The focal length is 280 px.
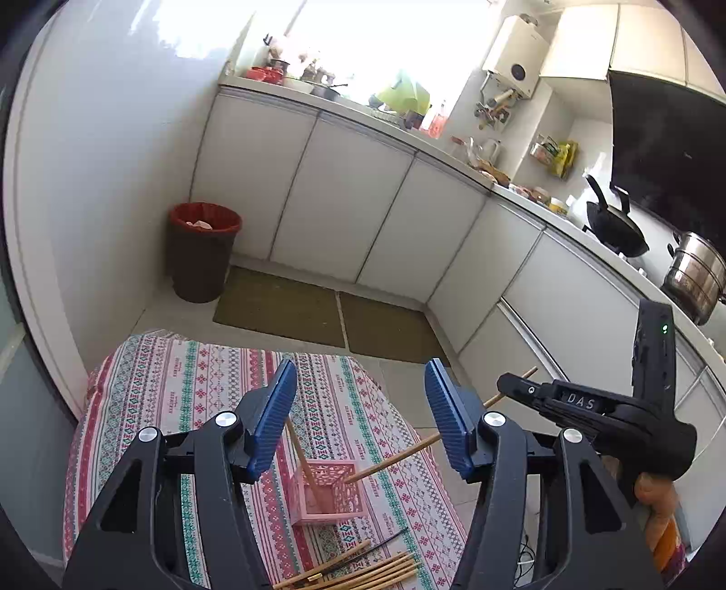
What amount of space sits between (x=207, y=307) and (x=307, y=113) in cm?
78.5

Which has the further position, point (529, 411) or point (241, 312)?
point (241, 312)

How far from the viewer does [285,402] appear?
10.3 cm

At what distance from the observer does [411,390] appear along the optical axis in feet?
3.25

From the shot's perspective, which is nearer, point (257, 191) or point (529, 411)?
point (529, 411)

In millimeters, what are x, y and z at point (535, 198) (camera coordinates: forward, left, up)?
(1267, -952, 544)

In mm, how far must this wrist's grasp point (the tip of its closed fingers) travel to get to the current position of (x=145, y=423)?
395

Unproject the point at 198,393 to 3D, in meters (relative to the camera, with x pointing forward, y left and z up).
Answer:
(0.383, 0.269, -0.159)

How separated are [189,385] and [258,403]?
0.40 m

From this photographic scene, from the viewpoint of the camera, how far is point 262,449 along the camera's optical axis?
0.245ft

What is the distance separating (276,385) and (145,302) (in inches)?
37.41

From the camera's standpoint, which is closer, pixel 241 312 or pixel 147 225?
pixel 147 225

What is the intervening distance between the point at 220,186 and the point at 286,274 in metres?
0.49

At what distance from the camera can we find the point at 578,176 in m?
1.13

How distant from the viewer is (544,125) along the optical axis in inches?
45.46

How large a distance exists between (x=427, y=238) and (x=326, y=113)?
0.69 metres

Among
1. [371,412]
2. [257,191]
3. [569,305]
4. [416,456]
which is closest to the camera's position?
[416,456]

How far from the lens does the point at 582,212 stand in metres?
1.10

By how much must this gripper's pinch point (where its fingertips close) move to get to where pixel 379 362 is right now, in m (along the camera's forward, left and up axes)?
(0.924, -0.064, -0.220)

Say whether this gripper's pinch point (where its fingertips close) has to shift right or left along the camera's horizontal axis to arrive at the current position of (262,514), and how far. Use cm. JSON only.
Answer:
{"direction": "left", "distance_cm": 13.6}

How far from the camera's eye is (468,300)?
1144 millimetres

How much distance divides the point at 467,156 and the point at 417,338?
103.5 cm

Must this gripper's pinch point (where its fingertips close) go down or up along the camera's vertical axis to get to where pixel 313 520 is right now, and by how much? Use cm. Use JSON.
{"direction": "down", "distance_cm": 23.1}

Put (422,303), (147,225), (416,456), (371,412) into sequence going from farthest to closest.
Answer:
(422,303), (147,225), (371,412), (416,456)

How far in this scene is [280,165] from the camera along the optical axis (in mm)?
929

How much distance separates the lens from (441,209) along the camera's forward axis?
1145mm

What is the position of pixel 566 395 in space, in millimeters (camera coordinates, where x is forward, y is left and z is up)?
(134, -128, -62)
